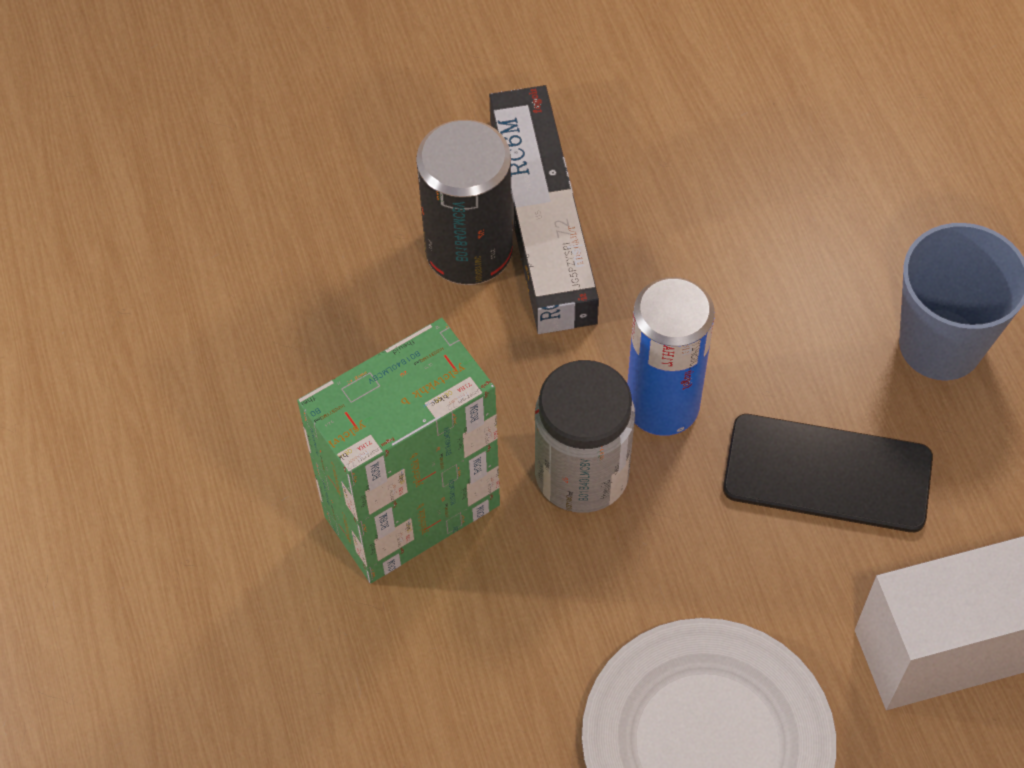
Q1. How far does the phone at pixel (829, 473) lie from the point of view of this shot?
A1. From where the picture was taken, the phone at pixel (829, 473) is about 1.28 m away.

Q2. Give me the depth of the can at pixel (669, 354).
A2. The image puts the can at pixel (669, 354) at a depth of 1.20 m.

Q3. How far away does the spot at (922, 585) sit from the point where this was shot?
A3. The distance from the camera to the spot at (922, 585) is 1.15 m.

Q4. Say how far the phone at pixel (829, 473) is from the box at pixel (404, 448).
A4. Straight-line distance, the phone at pixel (829, 473) to the box at pixel (404, 448): 0.33 m.

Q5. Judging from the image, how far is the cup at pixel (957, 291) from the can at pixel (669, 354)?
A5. The segment joining the cup at pixel (957, 291) and the can at pixel (669, 354) has a length of 0.26 m.

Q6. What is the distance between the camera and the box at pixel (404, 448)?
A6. The box at pixel (404, 448) sits 1.13 m from the camera.

